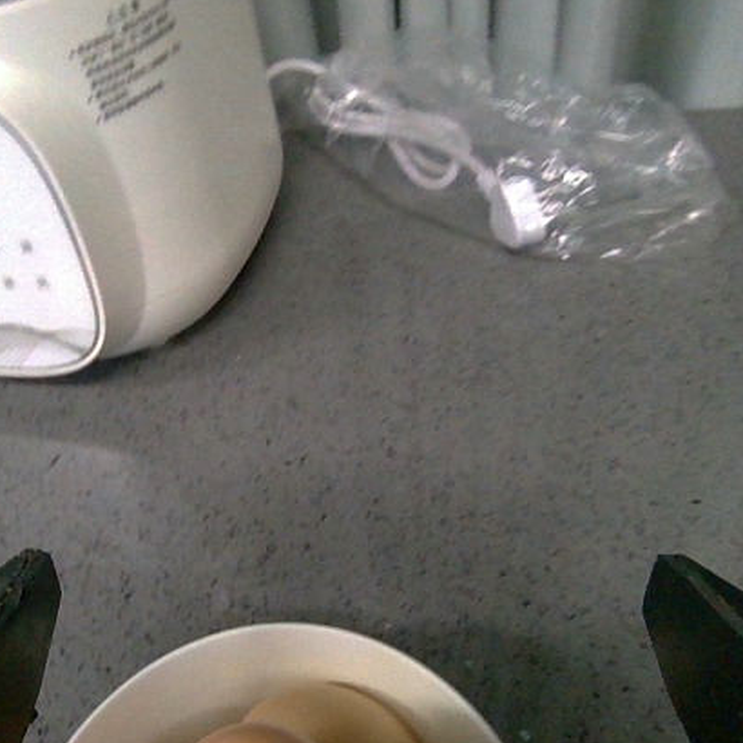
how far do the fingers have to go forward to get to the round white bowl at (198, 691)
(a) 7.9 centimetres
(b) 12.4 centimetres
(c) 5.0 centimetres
c
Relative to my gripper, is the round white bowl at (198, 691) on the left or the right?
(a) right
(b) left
b
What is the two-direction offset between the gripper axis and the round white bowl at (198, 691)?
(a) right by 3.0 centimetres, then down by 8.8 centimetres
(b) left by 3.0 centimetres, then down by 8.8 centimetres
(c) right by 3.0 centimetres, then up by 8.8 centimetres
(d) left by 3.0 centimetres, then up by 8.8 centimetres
b
